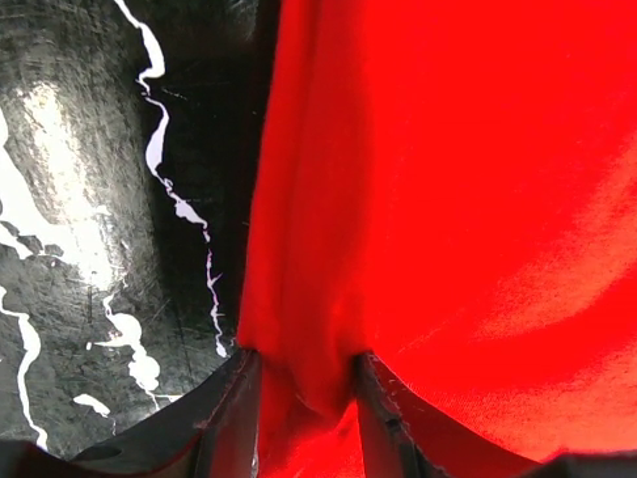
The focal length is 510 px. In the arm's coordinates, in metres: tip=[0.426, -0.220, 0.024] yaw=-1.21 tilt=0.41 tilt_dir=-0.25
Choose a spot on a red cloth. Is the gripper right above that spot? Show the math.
Red cloth: pixel (493, 197)
Going straight down, the gripper lands at: (307, 363)
Gap right in the image ≈ 0.050 m
Gap up in the image ≈ 0.047 m
Image right, in the arm's axes = (cos(yaw), sin(yaw)) = (cos(-1.21), sin(-1.21)) = (0.353, -0.936)
Image up, in the arm's axes = (-sin(yaw), cos(yaw)) = (0.936, 0.353)
Move = gap right × image right + gap up × image up = 0.050 × (0.353, -0.936) + 0.047 × (0.936, 0.353) = (0.062, -0.030) m
New position = tip + move = (0.426, -0.220) + (0.062, -0.030) = (0.488, -0.250) m
Length of the move = √(0.062² + (-0.030)²) = 0.069 m
Lined up (within 0.02 m)? 0.069 ≥ 0.02, so no
